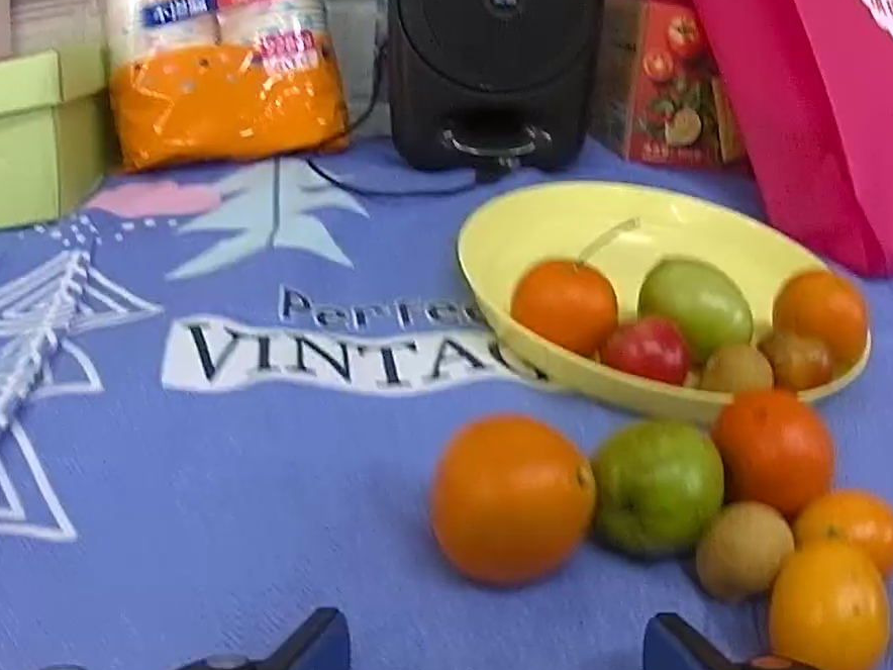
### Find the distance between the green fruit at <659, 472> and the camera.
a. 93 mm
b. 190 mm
b

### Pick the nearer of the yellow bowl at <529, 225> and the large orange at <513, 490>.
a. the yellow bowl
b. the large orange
b

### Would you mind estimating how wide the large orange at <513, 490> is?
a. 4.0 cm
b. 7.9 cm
a

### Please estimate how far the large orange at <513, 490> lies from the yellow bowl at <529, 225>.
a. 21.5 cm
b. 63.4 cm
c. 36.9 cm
a

